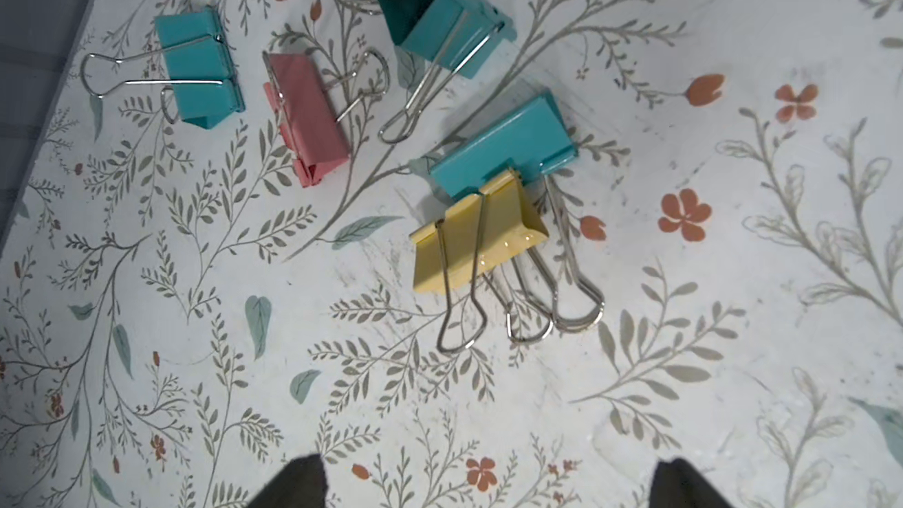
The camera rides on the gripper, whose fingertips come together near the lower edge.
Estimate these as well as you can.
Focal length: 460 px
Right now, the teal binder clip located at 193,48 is 0.234 m from the gripper tips.
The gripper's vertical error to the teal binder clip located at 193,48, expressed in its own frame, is 0.056 m up.
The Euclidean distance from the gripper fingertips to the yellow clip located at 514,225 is 0.078 m.
